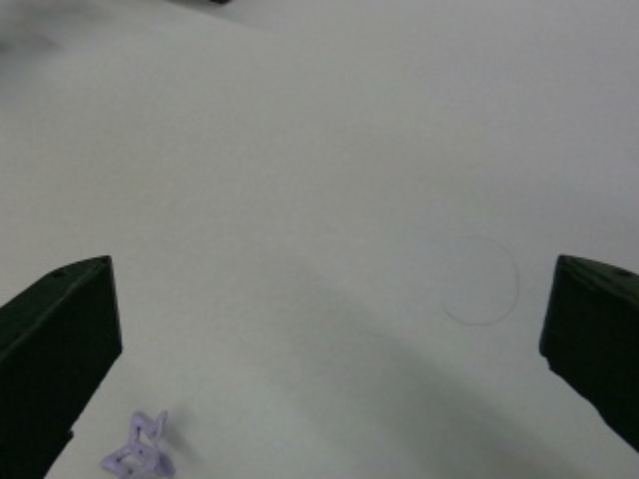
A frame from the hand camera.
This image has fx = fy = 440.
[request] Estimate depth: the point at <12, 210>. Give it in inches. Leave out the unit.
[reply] 8.8
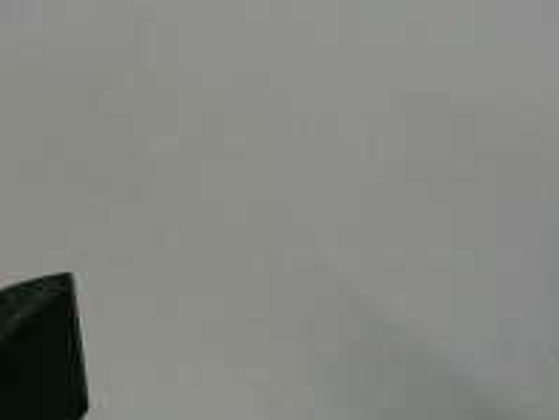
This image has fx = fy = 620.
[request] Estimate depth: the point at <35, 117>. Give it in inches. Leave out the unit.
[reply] 10.9
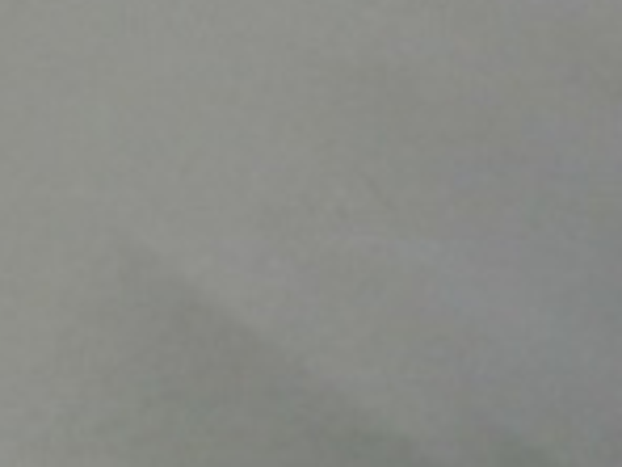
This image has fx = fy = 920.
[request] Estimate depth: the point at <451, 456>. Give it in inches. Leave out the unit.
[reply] 5.3
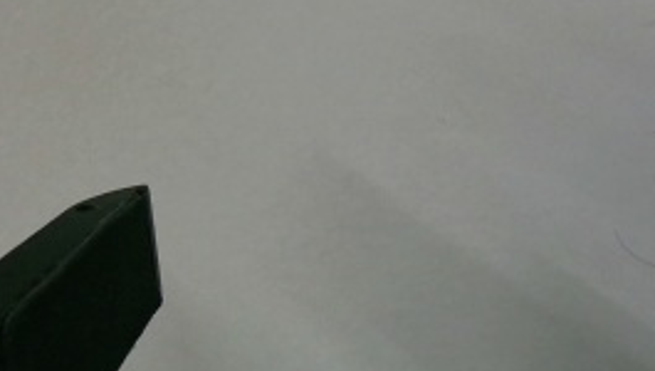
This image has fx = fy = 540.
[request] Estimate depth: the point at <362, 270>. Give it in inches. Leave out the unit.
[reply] 5.5
